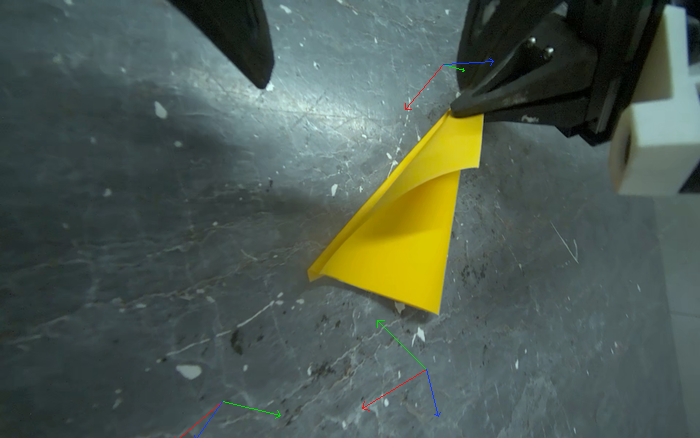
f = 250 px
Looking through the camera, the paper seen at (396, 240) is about 0.16 m away.
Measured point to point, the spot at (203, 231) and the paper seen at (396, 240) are 0.11 m apart.
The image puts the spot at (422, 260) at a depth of 0.17 m.
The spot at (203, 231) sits 0.11 m from the camera.
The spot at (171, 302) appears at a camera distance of 0.10 m.
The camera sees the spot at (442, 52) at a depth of 0.20 m.
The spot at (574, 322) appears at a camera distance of 0.26 m.
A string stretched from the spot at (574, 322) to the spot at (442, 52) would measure 0.29 m.
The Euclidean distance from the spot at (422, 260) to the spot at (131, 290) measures 0.15 m.
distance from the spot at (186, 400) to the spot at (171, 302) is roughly 0.04 m
